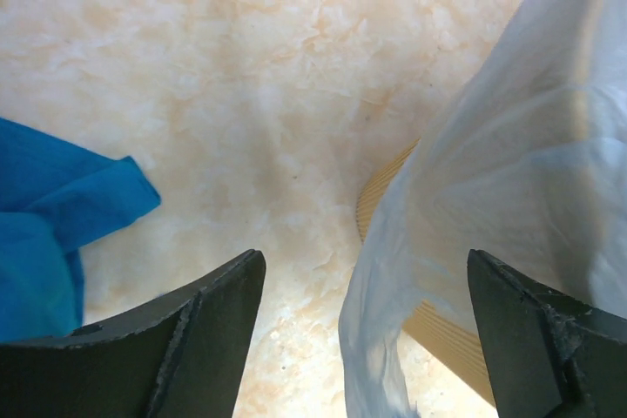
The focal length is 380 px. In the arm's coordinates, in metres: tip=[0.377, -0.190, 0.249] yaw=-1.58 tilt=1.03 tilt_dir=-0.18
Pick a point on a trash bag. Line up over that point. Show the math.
Trash bag: pixel (562, 176)
Going straight down, the gripper lands at: (300, 259)
Error right in the image ≈ 0.047 m
Error up in the image ≈ 0.023 m
Image right, in the arm's axes = (cos(yaw), sin(yaw)) = (cos(-1.58), sin(-1.58)) = (-0.009, -1.000)
Image up, in the arm's axes = (-sin(yaw), cos(yaw)) = (1.000, -0.009)
Move = error right × image right + error up × image up = 0.047 × (-0.009, -1.000) + 0.023 × (1.000, -0.009) = (0.023, -0.047) m
Goal = tip + move = (0.377, -0.190) + (0.023, -0.047) = (0.400, -0.237) m
Distance to move = √(0.023² + (-0.047)²) = 0.052 m
Already lined up (within 0.02 m)? 0.052 ≥ 0.02, so no
